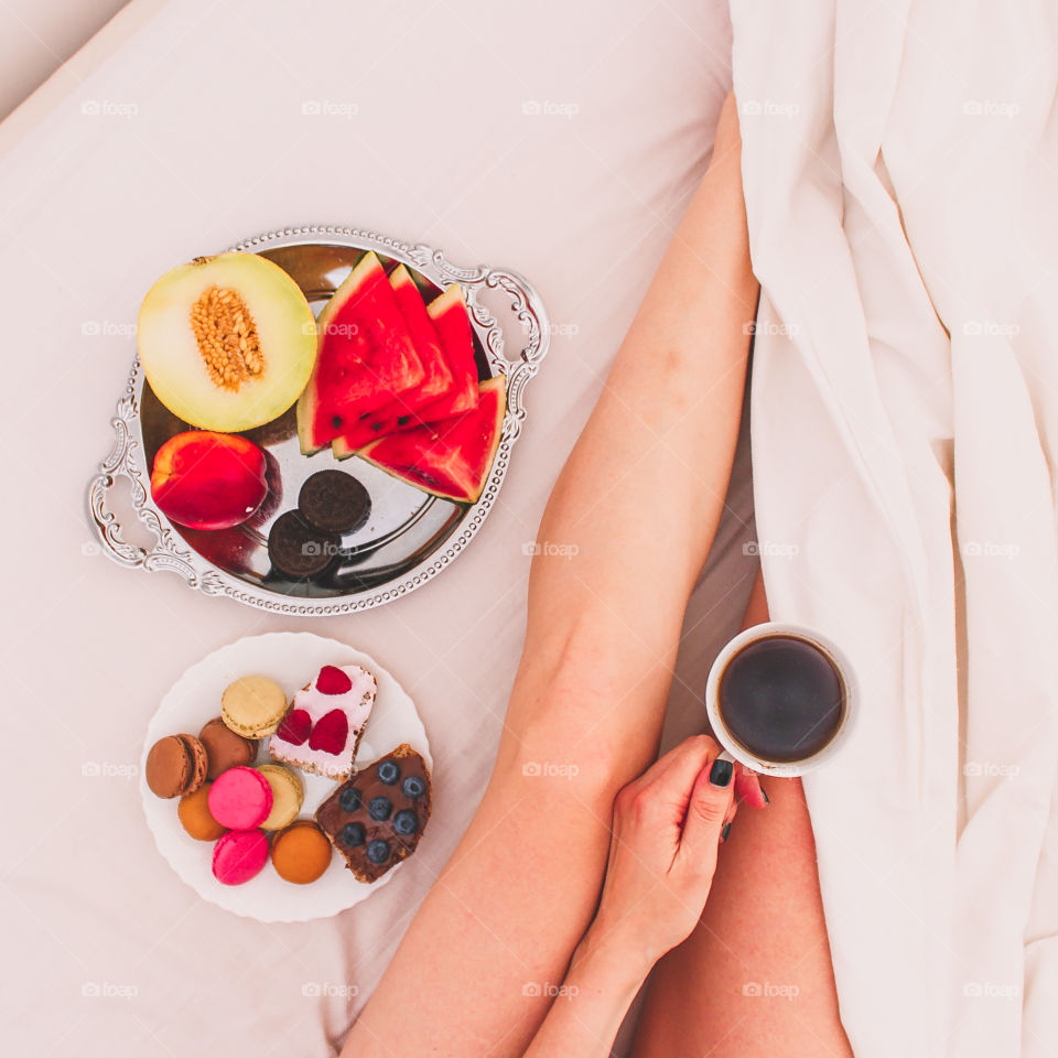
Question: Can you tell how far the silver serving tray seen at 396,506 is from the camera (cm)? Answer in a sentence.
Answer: In this image, the depth of the silver serving tray seen at 396,506 is roughly 76.5 cm.

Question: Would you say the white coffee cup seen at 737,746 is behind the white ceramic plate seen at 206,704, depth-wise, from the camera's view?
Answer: No

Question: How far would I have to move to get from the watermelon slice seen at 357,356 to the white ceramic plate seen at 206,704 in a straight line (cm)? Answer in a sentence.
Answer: The watermelon slice seen at 357,356 and the white ceramic plate seen at 206,704 are 25.3 cm apart.

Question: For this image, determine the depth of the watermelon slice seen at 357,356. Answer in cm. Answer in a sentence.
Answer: Measured from the camera, the watermelon slice seen at 357,356 is 72.5 cm away.

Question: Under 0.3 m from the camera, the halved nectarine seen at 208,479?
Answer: No

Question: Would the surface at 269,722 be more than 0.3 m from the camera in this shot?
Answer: Yes

